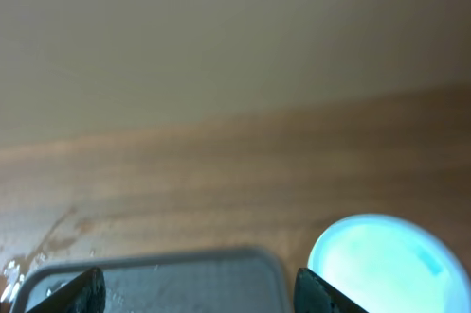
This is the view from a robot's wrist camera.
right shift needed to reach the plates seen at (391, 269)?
yes
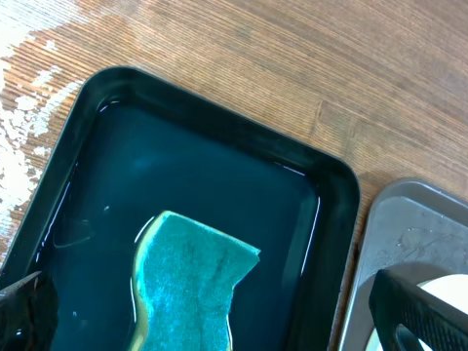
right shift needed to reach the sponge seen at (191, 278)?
no
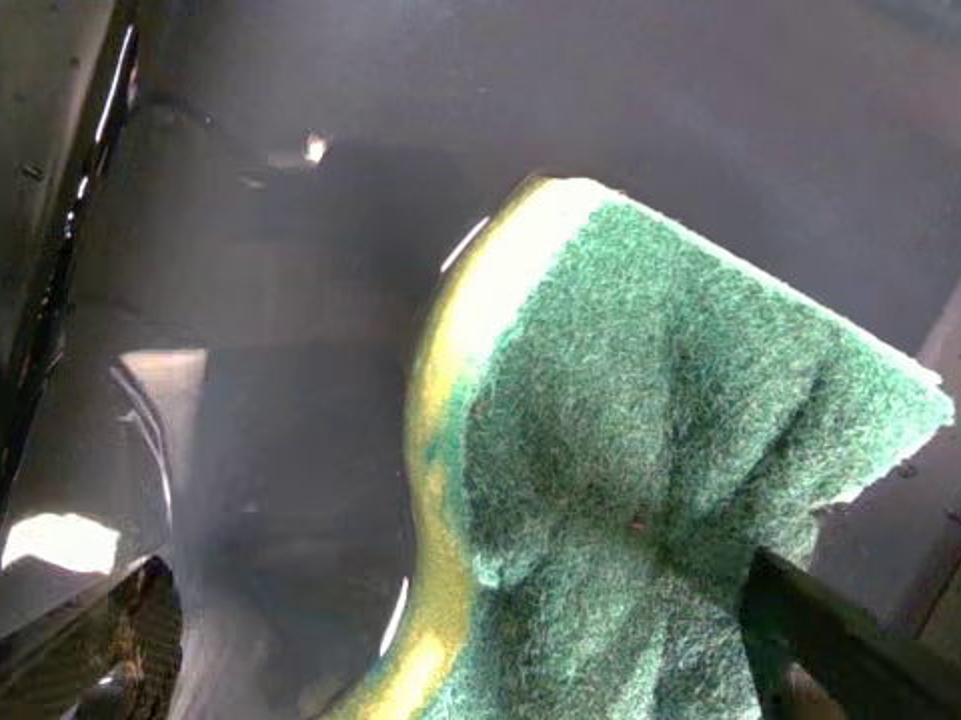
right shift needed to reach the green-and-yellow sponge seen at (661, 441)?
yes
